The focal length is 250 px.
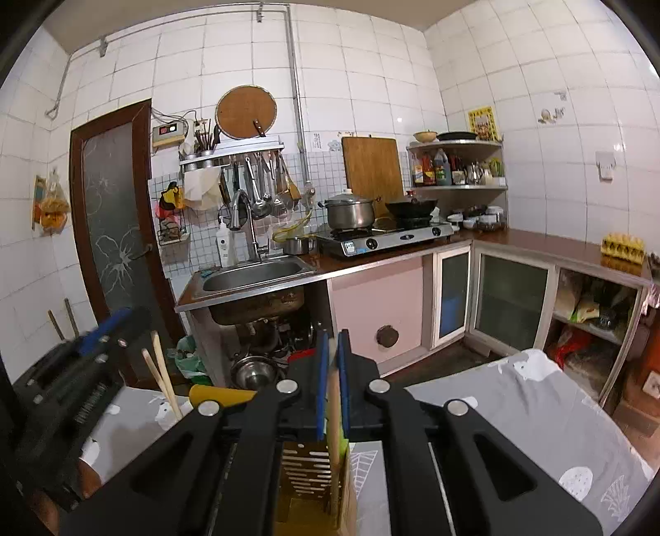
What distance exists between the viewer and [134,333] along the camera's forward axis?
0.126 m

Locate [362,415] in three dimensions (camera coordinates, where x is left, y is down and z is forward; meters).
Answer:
(-0.010, 0.045, 0.069)

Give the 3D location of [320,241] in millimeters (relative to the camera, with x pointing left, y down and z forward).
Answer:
(54, -158, 1365)

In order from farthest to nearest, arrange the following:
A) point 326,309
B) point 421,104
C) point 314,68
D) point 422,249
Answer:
1. point 421,104
2. point 314,68
3. point 422,249
4. point 326,309

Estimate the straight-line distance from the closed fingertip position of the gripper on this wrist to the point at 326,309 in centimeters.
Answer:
98.4

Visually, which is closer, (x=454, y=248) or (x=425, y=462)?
(x=425, y=462)

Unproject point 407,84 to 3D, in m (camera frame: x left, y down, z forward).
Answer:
(-0.626, -1.518, 1.590)

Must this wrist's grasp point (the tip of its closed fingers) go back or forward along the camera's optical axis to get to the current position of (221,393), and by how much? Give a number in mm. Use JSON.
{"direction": "forward", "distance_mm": 41}

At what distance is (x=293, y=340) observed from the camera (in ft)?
4.664

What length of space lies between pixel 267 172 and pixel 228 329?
3.202ft

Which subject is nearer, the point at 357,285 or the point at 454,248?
the point at 357,285

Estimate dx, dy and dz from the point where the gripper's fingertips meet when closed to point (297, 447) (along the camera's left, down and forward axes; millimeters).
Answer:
(27, 103, 35)

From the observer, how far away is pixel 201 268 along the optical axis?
1351mm

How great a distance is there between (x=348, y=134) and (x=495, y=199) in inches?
47.06

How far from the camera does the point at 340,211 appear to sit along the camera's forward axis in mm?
1216

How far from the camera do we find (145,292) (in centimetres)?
126.3

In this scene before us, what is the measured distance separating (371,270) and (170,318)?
4.057ft

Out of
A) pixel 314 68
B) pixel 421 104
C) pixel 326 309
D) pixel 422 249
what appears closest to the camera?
pixel 326 309

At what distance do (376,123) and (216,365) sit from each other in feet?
5.878

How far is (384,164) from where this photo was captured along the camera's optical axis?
1.628 m

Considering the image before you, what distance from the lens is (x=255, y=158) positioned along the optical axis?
1285mm

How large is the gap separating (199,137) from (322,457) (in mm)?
1494

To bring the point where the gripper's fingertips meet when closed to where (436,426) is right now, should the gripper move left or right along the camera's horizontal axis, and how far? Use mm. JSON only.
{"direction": "right", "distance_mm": 32}

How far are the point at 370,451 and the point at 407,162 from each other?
1.874 metres

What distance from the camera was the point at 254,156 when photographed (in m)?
1.280

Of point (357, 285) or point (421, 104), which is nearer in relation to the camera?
point (357, 285)

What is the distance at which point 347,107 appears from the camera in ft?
4.814
